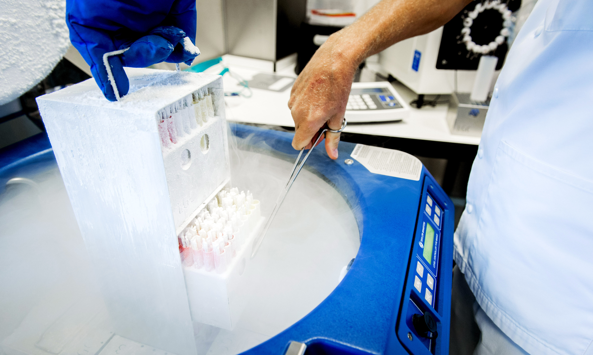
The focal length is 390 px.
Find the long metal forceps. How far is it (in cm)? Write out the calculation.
Position in the image: (290, 183)
Opposite edges: (251, 257), (344, 117)
Apparent size = √((344 - 251)² + (257 - 117)²) = 168 px
Physical size ≈ 21.0 cm
Distance from the camera = focal length · physical size / apparent size = 390 · 21.0 / 168 = 48.8 cm
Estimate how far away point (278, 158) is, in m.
0.534
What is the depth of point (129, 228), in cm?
35.6
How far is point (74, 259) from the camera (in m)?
0.442
